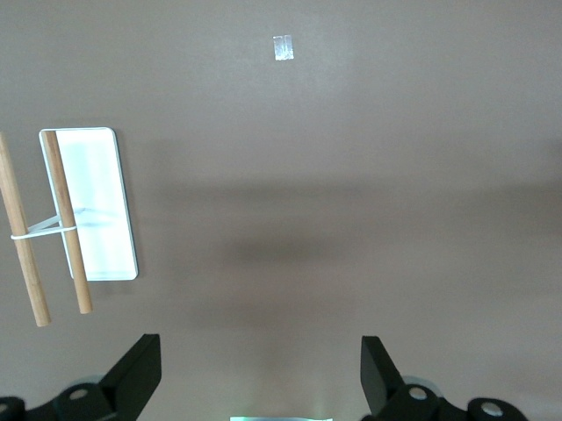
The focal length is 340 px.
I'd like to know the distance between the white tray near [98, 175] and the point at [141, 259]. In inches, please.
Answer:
I get 5.7 inches.
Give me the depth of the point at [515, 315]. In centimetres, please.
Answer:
Maybe 57.6 centimetres.
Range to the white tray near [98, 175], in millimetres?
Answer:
503 millimetres from the camera.
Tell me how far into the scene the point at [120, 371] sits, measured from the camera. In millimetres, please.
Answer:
That's 118 millimetres.
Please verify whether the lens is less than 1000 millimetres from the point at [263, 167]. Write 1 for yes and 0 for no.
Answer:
1
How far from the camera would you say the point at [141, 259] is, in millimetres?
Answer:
Estimated at 547 millimetres.
